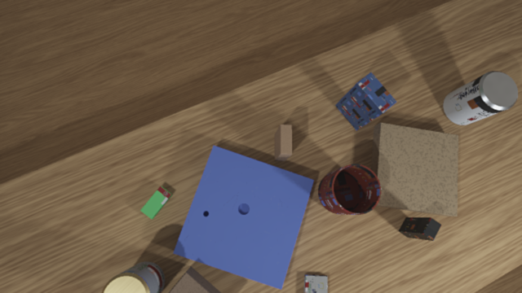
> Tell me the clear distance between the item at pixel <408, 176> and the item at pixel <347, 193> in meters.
0.018
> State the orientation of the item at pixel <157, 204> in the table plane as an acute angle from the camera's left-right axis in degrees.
53
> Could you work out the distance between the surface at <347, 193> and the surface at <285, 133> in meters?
0.175
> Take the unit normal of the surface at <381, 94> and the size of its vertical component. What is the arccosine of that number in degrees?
0
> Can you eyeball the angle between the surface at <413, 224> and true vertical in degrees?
0
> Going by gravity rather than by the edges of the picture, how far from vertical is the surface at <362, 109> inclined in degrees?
0
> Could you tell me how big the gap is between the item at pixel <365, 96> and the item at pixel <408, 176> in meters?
0.016
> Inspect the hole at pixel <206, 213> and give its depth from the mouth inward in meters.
0.015
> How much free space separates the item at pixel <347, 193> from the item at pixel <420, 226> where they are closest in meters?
0.091
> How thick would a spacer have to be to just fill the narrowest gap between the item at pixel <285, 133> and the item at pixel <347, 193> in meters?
0.077
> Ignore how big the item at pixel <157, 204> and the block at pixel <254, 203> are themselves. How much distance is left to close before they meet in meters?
0.041
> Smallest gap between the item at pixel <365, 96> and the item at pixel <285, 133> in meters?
0.121
